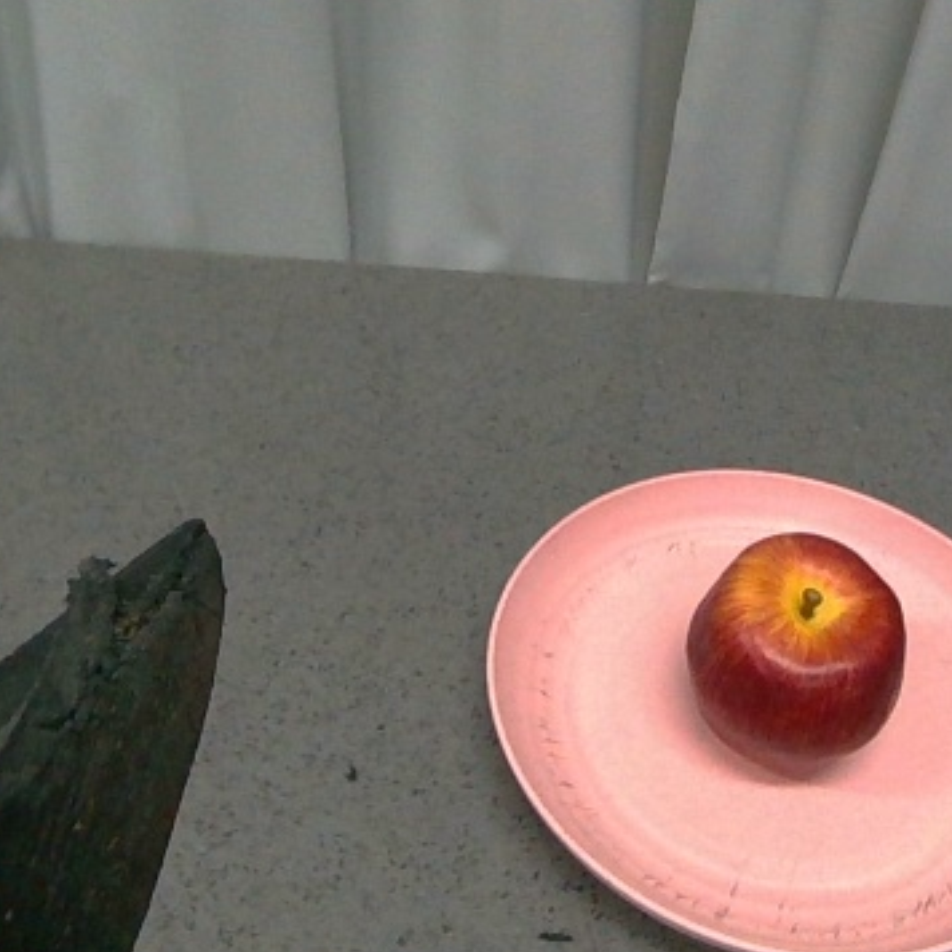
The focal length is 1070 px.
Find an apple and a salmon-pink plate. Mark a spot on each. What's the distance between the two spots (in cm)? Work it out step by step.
Apple: pixel (792, 645), depth ≈ 37.0 cm
Salmon-pink plate: pixel (889, 859), depth ≈ 37.5 cm
Difference in the image plane ≈ 8.5 cm
Depth difference = 37.5 − 37.0 = 0.5 cm
Total distance = √(difference in the image plane² + depth difference²) = √(8.5² + 0.5²) = 8.5 cm
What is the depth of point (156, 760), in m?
0.086
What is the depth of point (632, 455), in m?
0.568
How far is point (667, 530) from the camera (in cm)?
49.4
